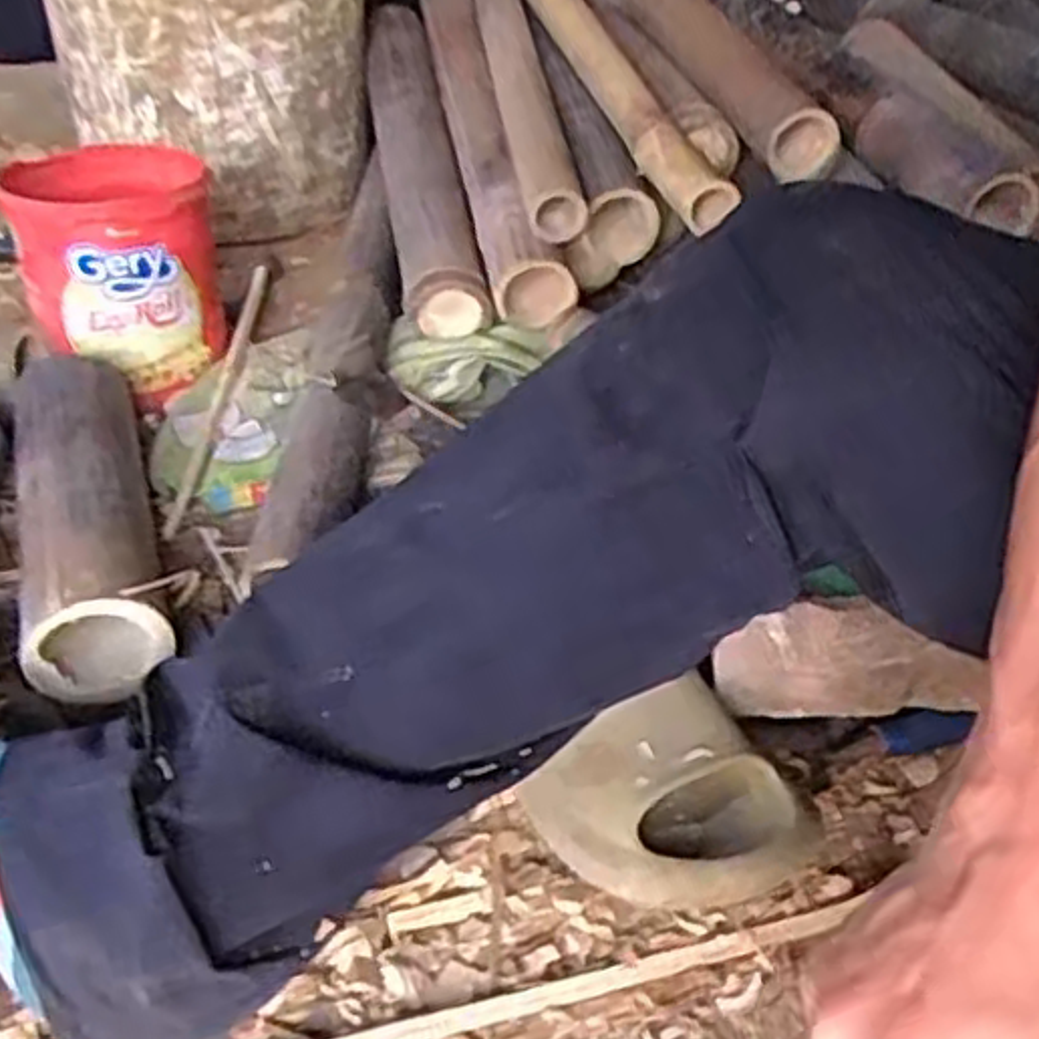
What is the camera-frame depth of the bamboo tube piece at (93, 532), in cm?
69.9
